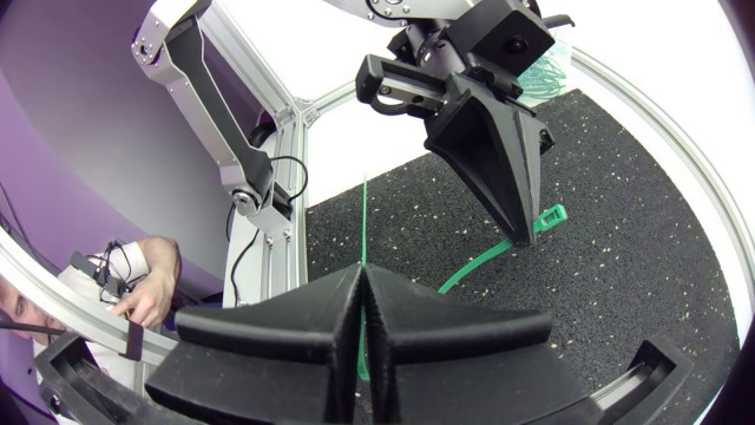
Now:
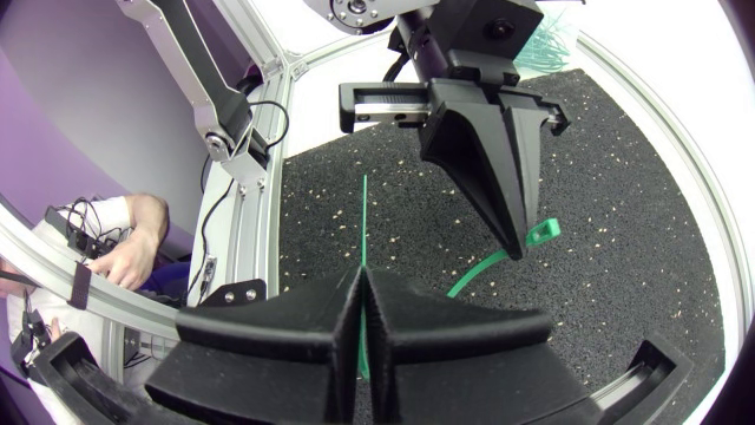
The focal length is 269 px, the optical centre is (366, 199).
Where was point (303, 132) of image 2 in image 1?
[321, 183]
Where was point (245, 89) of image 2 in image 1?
[260, 137]
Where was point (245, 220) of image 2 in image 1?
[275, 268]
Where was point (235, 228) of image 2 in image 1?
[265, 276]
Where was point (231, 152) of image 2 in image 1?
[258, 206]
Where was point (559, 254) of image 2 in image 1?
[566, 278]
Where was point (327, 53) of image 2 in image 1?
[336, 98]
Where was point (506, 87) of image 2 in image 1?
moved
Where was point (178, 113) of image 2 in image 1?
[194, 159]
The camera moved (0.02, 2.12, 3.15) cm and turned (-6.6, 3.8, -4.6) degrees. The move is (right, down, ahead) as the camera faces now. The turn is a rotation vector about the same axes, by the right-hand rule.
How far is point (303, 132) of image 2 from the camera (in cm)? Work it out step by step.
In image 1: (321, 183)
Lens distortion: small
With the camera's turn undone = (321, 183) rotated by (6.6, -3.8, 4.6) degrees = (304, 147)
Parallax in y = 147 - 132 = 15 px
Pixels from centre = 147 - 199 = -52 px
Depth = (focal length * move down - pixels from centre * move ahead) / parallax = (269 * 2.12 - (-52) * 3.15) / 15 = (570.28 - (-163.8)) / 15 = 734.08 / 15 = 48.9 cm
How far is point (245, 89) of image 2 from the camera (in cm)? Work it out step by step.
In image 1: (260, 137)
Lens distortion: too large to triangulate
Depth ~ 71.3 cm
